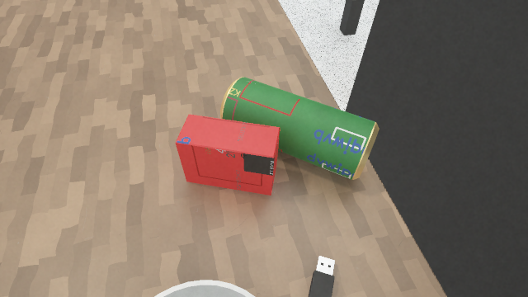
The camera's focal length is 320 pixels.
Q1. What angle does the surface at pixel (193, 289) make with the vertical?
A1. 29 deg

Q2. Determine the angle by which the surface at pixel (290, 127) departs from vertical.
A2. 41 deg

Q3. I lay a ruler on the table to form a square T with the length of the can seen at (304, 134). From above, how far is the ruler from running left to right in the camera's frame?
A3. 65 deg

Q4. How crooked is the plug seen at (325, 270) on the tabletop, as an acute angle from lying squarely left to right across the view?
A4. 73 deg

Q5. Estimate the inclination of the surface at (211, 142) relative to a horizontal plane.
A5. 1 deg

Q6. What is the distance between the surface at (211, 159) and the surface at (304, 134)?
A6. 7.8cm

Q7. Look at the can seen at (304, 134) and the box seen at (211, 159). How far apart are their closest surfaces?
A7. 0.5cm

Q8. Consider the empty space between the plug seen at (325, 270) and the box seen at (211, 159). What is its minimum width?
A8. 6.4cm

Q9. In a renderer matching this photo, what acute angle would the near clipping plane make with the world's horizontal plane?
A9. 40 deg

